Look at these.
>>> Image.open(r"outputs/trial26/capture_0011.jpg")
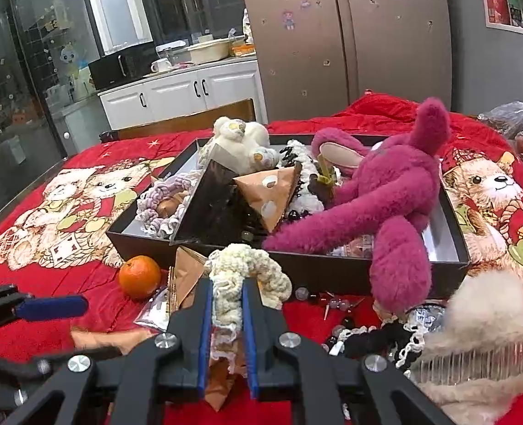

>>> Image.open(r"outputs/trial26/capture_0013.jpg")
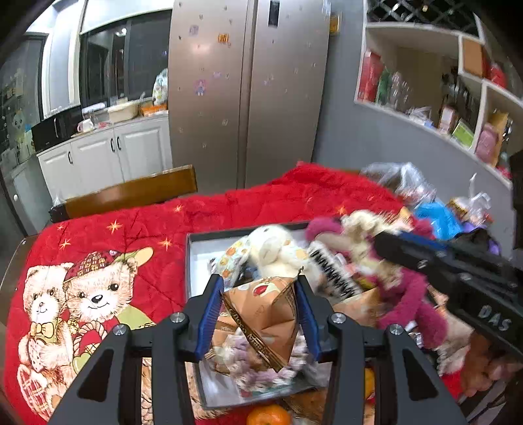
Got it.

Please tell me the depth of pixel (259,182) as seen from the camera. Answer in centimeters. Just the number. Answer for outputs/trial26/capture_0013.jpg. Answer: 130.1
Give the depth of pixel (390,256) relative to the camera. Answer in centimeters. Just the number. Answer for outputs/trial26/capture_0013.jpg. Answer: 10.7
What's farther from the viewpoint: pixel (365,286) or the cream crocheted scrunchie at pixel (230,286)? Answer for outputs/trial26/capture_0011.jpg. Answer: pixel (365,286)
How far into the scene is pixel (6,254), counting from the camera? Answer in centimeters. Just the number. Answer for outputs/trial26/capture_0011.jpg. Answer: 29.6
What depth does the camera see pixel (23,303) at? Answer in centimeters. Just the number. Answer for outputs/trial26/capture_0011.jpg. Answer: 14.2
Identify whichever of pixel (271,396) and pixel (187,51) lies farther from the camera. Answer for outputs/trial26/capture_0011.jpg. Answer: pixel (187,51)
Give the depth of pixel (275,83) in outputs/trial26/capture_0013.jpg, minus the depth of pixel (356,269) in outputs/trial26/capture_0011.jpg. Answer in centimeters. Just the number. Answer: 72.5
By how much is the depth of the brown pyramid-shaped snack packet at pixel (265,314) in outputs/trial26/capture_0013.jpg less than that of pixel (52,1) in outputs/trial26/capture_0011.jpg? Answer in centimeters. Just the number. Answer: 114.4
